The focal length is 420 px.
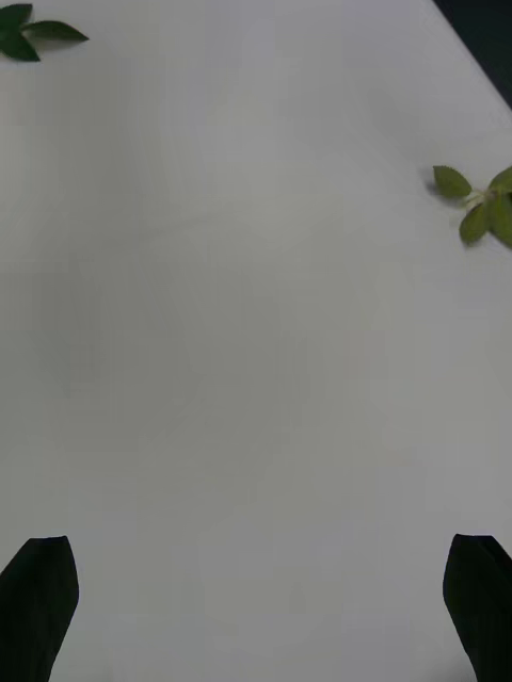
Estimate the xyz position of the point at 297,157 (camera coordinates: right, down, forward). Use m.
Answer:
(0.050, -0.200, 0.451)

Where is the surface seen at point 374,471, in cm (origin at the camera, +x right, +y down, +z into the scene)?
(10.6, 11.0, 35.5)

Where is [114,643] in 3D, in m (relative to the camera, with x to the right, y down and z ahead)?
(-0.104, 0.230, 0.316)

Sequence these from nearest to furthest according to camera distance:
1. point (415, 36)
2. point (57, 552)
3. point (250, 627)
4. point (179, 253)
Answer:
point (57, 552), point (250, 627), point (179, 253), point (415, 36)

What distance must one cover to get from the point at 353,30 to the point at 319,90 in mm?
108

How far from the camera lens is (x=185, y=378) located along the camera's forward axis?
0.377 m

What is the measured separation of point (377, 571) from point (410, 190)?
0.367 metres

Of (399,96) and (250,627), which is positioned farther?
(399,96)

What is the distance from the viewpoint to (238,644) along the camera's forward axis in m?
0.317

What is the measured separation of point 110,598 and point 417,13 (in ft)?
2.357

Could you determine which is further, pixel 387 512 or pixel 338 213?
pixel 338 213

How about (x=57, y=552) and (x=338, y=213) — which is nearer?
(x=57, y=552)

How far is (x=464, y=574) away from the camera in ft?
0.289

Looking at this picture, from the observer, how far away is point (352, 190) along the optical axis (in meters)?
0.439

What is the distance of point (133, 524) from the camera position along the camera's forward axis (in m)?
0.341

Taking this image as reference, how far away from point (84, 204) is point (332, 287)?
0.267 metres

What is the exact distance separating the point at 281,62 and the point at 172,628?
58.7cm

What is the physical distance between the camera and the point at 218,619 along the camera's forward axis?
1.055 feet

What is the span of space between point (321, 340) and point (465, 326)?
0.138 m

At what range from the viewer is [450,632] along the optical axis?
320mm

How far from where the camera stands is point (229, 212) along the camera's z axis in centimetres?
42.9

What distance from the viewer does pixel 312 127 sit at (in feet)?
1.520

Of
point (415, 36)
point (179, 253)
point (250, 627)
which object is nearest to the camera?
point (250, 627)
